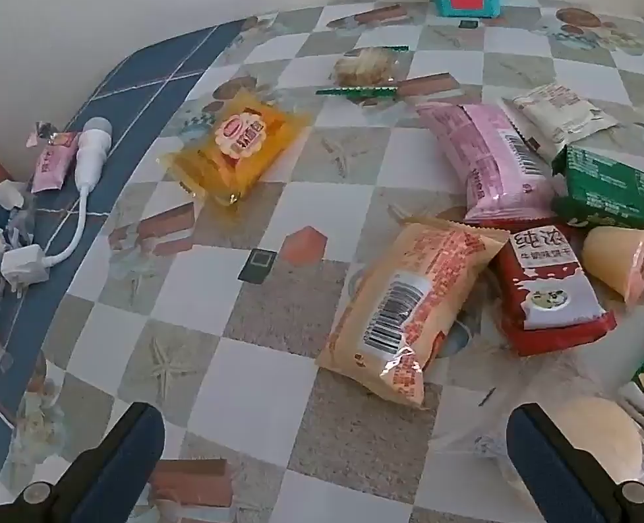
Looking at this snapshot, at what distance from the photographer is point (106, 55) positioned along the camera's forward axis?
635 mm

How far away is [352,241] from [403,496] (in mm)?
149

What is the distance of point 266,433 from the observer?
198 mm

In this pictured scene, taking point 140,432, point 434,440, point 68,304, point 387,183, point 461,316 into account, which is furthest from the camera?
point 68,304

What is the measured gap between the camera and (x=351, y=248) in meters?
0.245

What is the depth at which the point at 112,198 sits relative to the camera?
358 millimetres

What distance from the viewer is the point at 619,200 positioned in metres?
0.176

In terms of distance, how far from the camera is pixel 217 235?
28.5 centimetres

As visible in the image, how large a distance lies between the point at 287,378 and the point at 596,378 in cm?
16.3

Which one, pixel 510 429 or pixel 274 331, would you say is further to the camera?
pixel 274 331

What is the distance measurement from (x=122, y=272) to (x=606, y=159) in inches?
13.75

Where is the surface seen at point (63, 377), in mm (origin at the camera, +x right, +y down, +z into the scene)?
(-202, 86, 259)

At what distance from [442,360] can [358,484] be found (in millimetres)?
74

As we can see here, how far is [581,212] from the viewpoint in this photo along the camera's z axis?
183 mm

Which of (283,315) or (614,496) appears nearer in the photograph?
(614,496)

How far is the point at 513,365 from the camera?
0.180 m

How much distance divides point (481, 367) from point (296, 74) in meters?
0.324

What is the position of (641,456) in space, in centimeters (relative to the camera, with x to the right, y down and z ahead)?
(12.8, 7.5, 11.0)

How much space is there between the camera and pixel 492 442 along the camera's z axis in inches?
6.45

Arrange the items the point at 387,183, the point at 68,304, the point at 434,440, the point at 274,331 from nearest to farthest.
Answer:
1. the point at 434,440
2. the point at 274,331
3. the point at 387,183
4. the point at 68,304

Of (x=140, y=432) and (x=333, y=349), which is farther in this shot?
(x=333, y=349)

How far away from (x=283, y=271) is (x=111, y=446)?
180mm

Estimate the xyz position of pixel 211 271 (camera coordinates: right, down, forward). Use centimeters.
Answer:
(-7.5, 0.6, 26.8)
